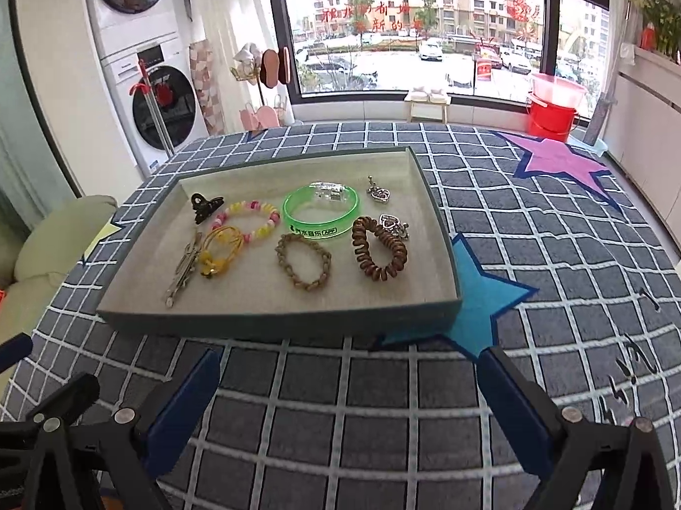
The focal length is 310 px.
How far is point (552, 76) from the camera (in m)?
1.337
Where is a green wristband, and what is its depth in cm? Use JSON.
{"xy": [321, 212], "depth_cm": 29.1}
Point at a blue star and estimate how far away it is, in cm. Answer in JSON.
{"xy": [487, 300], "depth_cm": 20.9}
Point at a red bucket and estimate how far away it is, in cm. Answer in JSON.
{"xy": [551, 109], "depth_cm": 128.8}
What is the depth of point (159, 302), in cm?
23.4
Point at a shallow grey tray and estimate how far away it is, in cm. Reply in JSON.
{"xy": [275, 319], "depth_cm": 18.3}
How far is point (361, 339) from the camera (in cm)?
20.0
